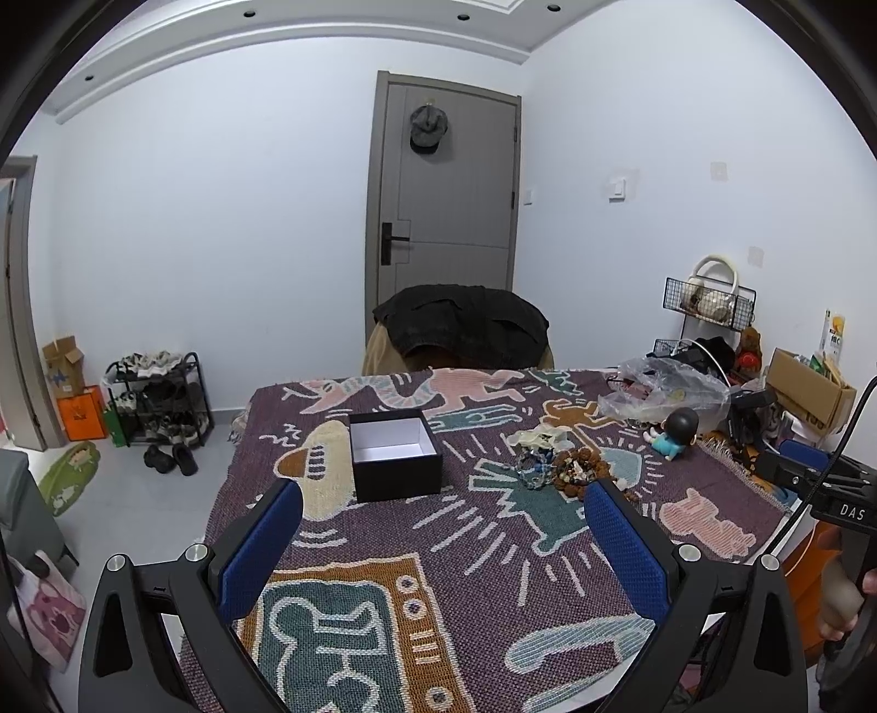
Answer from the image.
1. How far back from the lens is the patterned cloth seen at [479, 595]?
26.5 centimetres
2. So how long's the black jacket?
48.0 centimetres
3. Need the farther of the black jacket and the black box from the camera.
the black jacket
